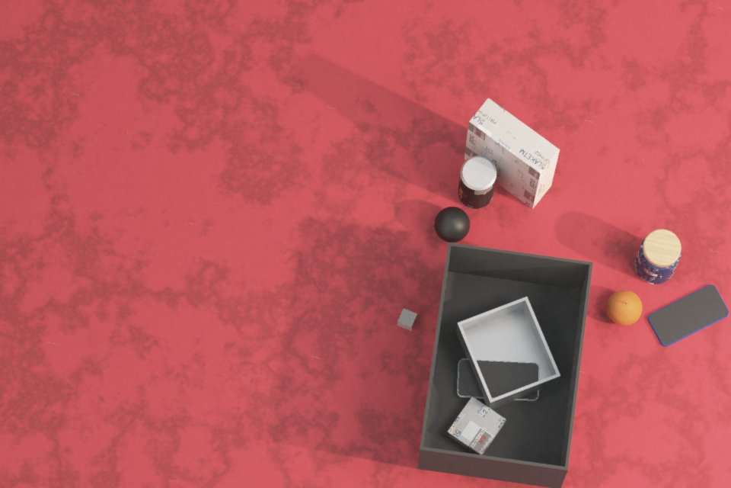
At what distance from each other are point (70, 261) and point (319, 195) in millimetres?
477

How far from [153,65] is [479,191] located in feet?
2.232

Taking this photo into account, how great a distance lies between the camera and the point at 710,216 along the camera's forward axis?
469.7 cm

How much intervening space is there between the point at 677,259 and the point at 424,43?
652mm

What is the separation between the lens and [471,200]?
4653 mm

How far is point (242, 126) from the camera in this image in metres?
4.746

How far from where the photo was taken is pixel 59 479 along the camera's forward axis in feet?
14.939

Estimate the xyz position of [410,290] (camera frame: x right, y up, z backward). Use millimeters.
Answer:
(84, -85, -4656)

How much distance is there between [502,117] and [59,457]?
3.302ft

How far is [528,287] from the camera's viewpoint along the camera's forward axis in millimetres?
4654

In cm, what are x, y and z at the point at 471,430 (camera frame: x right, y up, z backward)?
(19.1, -33.5, -455.1)

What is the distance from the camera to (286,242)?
4682mm

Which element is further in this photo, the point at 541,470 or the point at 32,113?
the point at 32,113

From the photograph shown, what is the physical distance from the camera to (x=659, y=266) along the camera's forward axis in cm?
455.2

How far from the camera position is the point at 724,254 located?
4676mm

